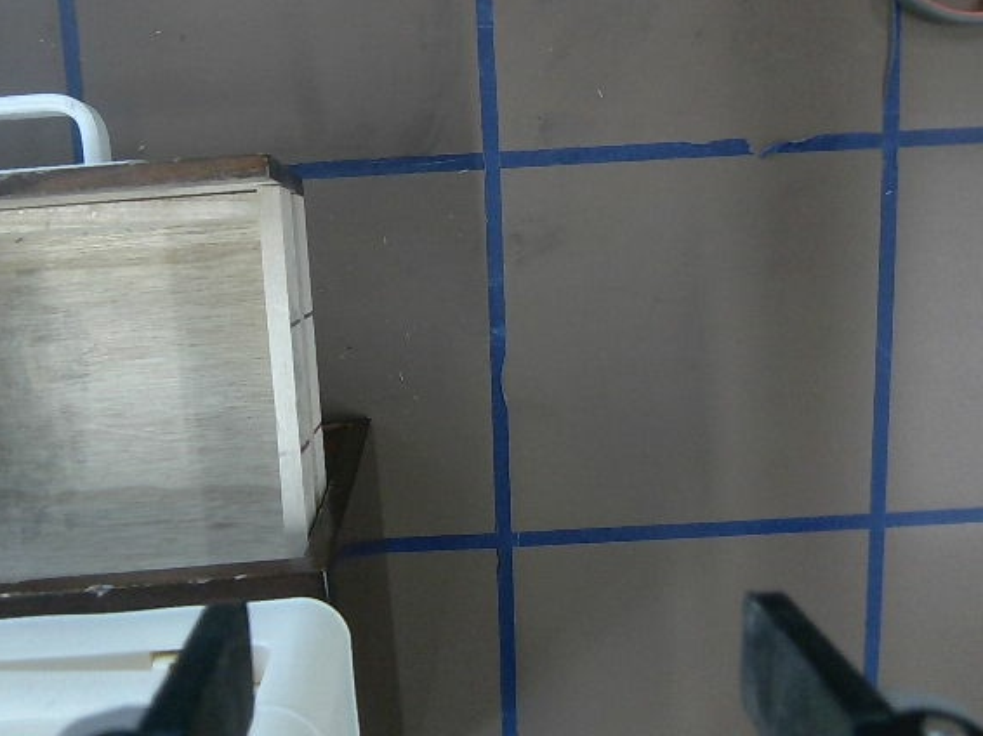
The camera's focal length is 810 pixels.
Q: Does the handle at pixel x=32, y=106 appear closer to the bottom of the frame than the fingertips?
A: No.
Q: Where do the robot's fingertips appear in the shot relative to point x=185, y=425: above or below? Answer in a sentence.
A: In the shot, the robot's fingertips are below point x=185, y=425.
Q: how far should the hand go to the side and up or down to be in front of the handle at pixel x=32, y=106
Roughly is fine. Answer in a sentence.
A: Getting the TCP in line with the handle at pixel x=32, y=106 takes 18 centimeters left and 13 centimeters up.
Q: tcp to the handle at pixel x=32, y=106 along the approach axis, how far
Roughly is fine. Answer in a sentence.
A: For the fingertips to be even with the handle at pixel x=32, y=106, the arm must advance 18 centimeters.
